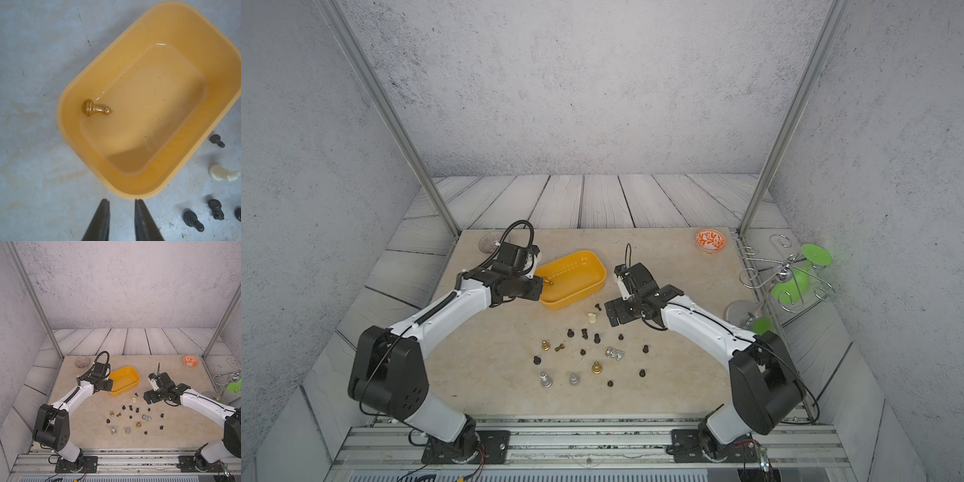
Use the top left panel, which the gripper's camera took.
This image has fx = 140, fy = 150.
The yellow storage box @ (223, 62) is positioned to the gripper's right.
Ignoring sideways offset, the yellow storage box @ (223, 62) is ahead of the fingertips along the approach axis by 15.3 centimeters.
